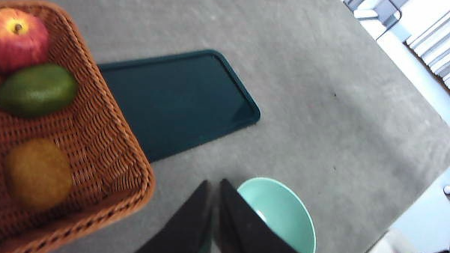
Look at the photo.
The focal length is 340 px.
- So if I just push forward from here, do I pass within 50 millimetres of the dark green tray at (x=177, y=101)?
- No.
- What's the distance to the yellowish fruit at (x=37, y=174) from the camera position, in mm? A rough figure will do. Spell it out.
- Three hundred twenty-one millimetres.
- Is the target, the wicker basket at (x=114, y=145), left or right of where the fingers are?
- Left.
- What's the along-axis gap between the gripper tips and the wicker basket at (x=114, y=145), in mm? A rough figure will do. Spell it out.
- Two hundred thirty-five millimetres.
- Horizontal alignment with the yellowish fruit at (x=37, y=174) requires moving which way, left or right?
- Left.
